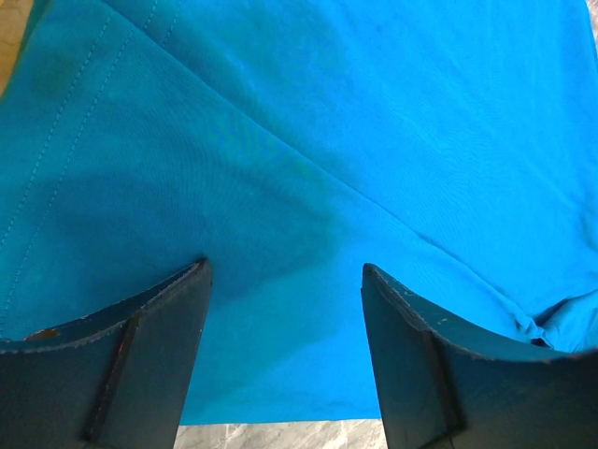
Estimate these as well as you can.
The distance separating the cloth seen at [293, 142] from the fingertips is 5.6 cm.
